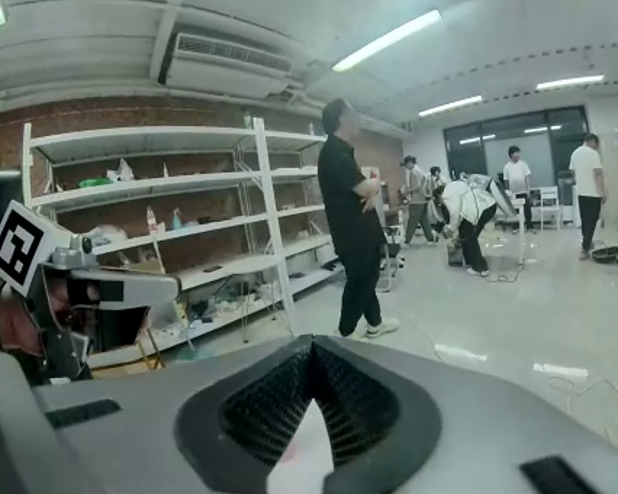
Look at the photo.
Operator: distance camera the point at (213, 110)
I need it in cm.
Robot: The camera is 225.4 centimeters from the point at (213, 110).
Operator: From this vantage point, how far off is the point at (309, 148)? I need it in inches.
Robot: Estimated at 127.6 inches.
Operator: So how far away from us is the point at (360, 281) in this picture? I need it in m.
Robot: It's about 1.298 meters away.
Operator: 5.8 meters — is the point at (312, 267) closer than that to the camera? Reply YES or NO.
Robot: YES
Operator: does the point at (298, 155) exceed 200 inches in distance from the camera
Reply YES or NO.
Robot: NO
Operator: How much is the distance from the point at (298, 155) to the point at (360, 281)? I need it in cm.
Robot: Roughly 241.0 centimeters.
